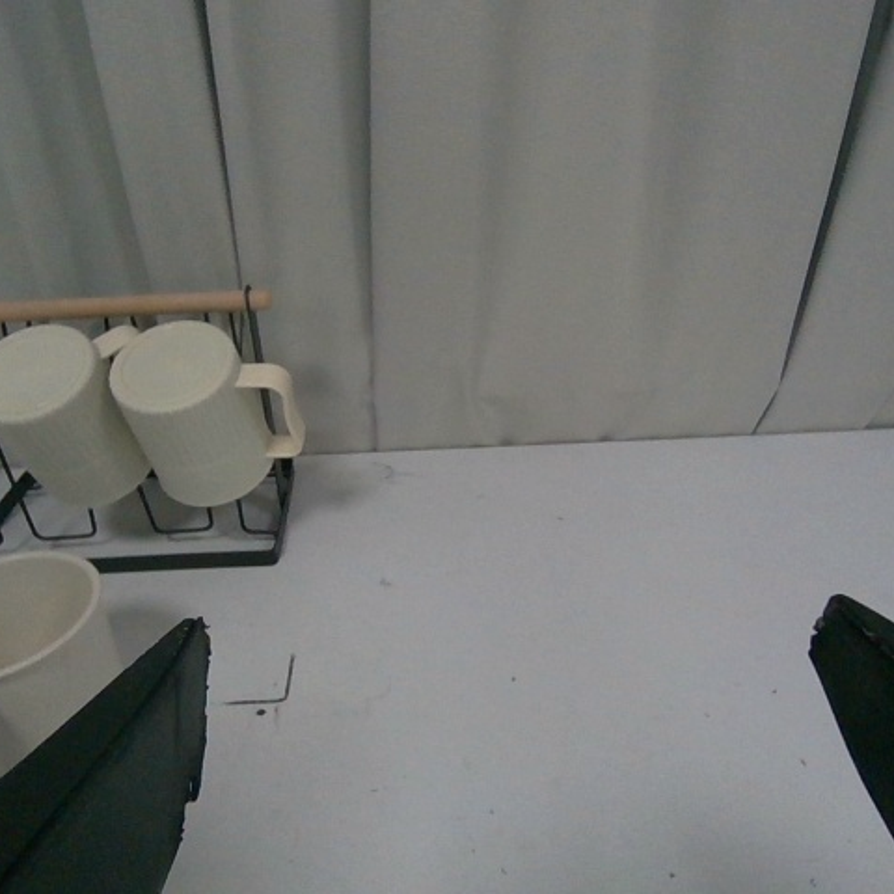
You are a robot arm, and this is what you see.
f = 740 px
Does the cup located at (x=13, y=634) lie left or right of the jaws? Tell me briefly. To center on the cup located at (x=13, y=634), the arm must translate left.
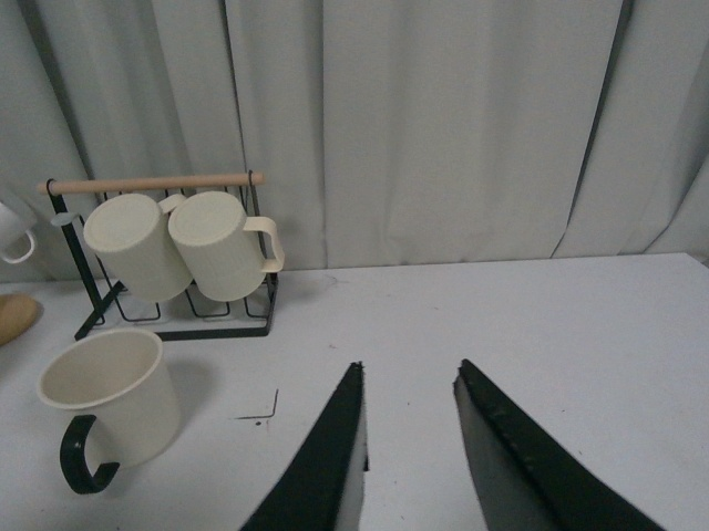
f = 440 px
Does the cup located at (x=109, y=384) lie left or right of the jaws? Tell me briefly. To center on the cup located at (x=109, y=384), the arm must translate left.
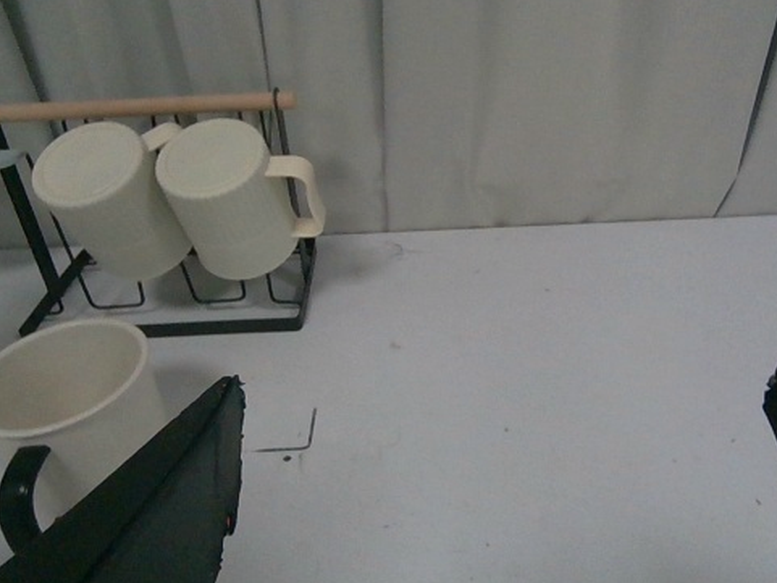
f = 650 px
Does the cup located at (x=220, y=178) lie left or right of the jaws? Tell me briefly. To center on the cup located at (x=220, y=178), the arm must translate left.
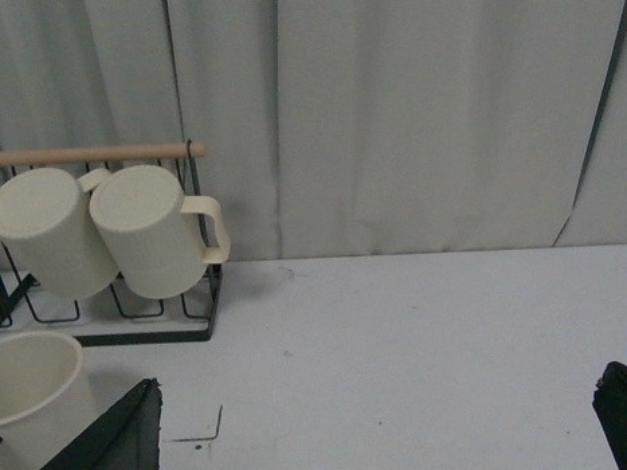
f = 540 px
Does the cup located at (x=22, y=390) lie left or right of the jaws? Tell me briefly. To center on the cup located at (x=22, y=390), the arm must translate left.
